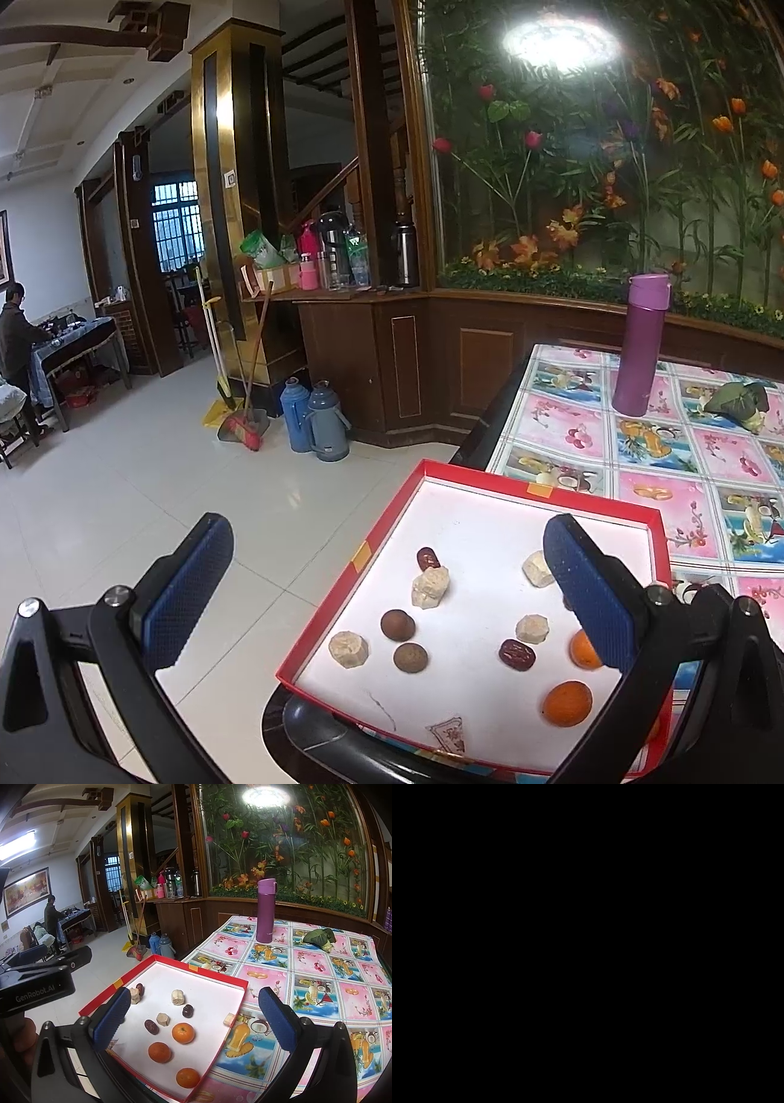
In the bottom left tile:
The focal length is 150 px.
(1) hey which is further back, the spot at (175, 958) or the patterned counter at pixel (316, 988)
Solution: The spot at (175, 958)
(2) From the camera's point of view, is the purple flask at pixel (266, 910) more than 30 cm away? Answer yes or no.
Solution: Yes
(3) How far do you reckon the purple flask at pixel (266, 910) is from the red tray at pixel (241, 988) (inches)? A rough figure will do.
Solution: 11 in
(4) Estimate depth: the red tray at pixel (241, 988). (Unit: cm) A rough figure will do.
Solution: 31 cm
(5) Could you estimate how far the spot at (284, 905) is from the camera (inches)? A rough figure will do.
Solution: 44 in
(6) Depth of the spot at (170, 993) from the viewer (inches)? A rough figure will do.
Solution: 12 in
